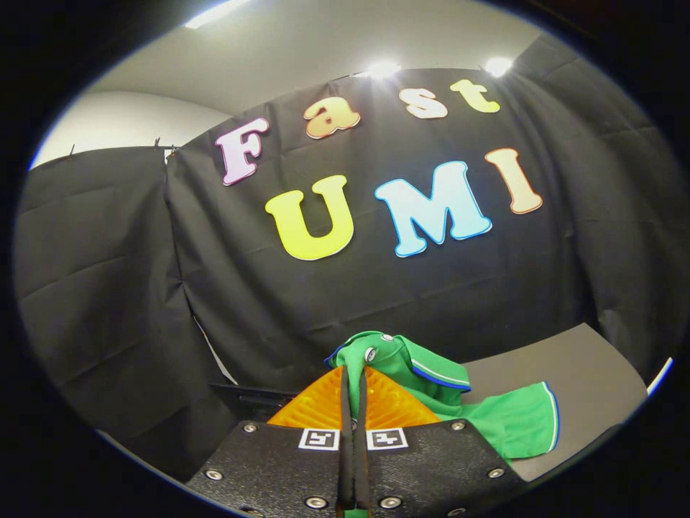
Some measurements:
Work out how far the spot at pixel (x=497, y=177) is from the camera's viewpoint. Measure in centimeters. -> 68.1
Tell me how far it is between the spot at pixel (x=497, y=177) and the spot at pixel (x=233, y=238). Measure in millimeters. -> 1030
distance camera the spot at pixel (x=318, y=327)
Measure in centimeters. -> 83.2
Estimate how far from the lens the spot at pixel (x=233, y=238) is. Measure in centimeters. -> 85.2
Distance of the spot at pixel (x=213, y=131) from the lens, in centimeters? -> 87.3
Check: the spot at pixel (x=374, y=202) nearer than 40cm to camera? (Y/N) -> N
